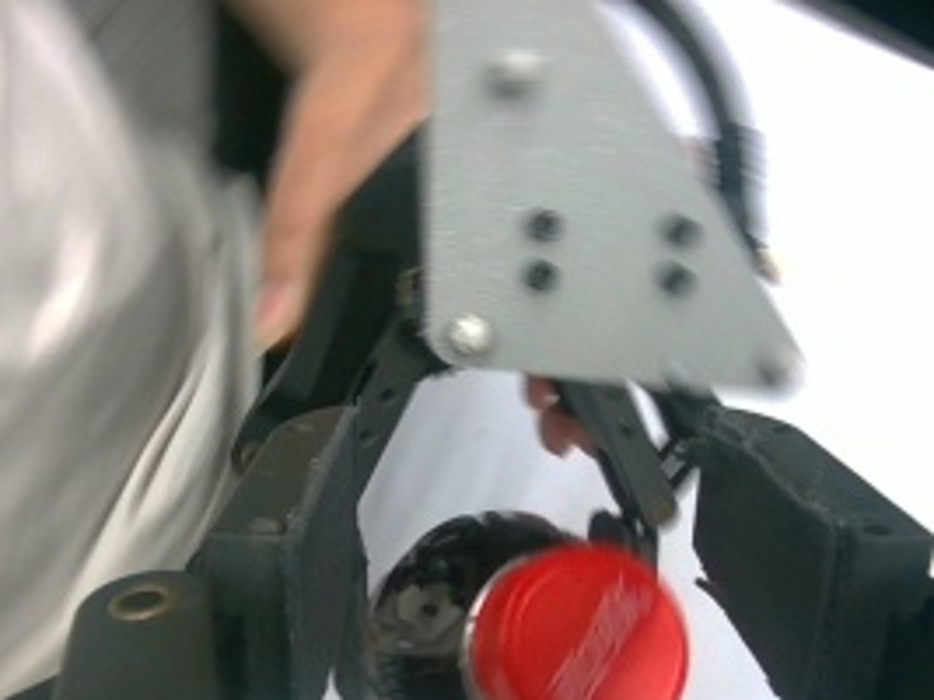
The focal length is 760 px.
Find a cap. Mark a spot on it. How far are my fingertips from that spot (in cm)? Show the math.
Where the fingertips would meet: at (520, 463), depth: about 11.2 cm
Cap: at (578, 642), depth: about 12.2 cm
Ahead = object depth - fingertip depth = 12.2 - 11.2 = 1.0 cm
Right of the fingertips: about 1.0 cm
Down from the fingertips: about 2.9 cm
Straight-line distance = sqrt(ahead^2 + right^2 + down^2) = sqrt(1.0^2 + 1.0^2 + 2.9^2) = 3.2 cm
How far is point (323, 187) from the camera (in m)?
0.18
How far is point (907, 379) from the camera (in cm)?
36.3
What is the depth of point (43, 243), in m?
0.26
